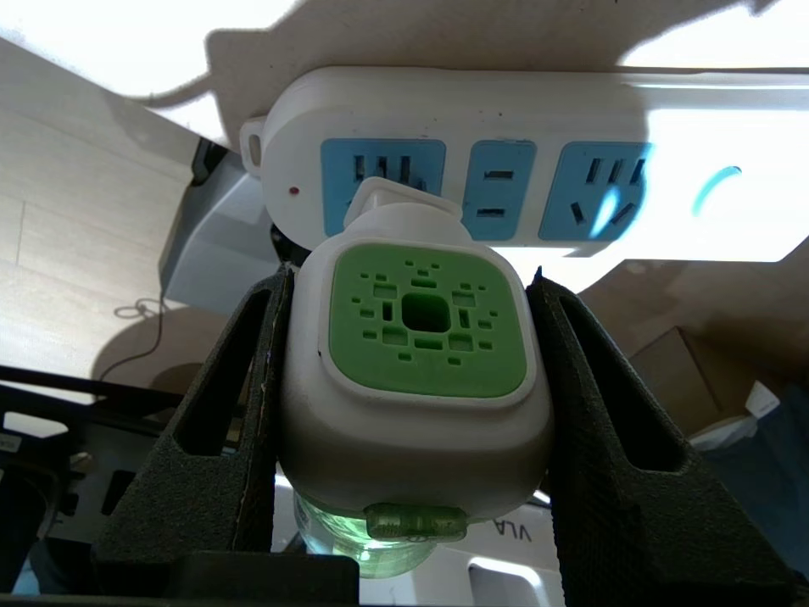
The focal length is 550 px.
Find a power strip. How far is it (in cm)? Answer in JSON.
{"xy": [684, 166], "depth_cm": 17.2}
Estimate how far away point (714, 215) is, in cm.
18.4
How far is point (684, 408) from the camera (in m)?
1.168
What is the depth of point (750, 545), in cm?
6.7
